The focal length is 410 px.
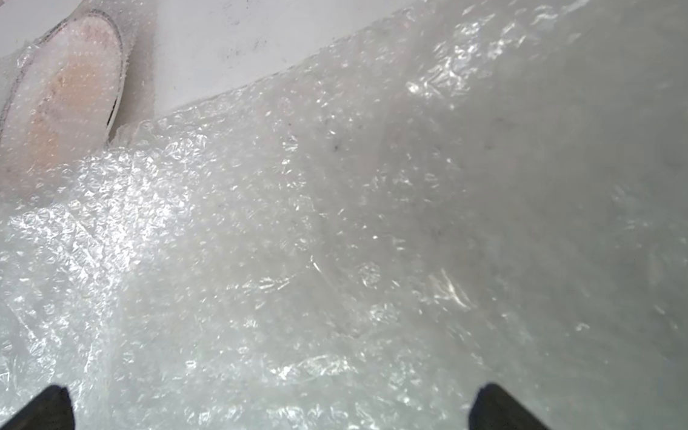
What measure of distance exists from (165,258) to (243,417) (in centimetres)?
10.0

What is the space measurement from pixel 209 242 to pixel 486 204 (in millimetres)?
147

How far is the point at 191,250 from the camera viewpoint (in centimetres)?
23.7

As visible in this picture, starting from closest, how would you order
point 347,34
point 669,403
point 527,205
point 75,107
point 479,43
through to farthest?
1. point 669,403
2. point 527,205
3. point 479,43
4. point 347,34
5. point 75,107

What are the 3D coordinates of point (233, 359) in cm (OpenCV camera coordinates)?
(-5.8, 6.9, 21.1)

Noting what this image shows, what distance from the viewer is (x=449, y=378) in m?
0.178

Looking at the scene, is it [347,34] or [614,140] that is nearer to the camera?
[614,140]

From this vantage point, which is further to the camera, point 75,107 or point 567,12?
point 75,107

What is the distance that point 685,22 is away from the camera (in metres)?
0.173

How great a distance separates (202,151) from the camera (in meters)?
0.250

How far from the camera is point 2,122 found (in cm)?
33.7

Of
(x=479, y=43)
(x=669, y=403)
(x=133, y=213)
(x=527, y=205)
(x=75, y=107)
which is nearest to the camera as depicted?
(x=669, y=403)

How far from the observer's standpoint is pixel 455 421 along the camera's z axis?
0.174 m

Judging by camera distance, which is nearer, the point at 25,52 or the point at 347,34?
the point at 347,34

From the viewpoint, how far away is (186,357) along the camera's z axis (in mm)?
224

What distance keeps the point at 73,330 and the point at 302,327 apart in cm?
17.9

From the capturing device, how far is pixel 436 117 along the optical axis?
0.655ft

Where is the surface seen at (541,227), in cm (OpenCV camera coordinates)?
(7.4, 0.4, 17.7)

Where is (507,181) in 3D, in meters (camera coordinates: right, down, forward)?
(0.065, -0.014, 0.184)

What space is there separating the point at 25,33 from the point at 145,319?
0.383m

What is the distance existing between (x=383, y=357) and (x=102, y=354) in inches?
7.23

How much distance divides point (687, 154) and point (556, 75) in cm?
5.0

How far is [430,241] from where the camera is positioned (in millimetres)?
190
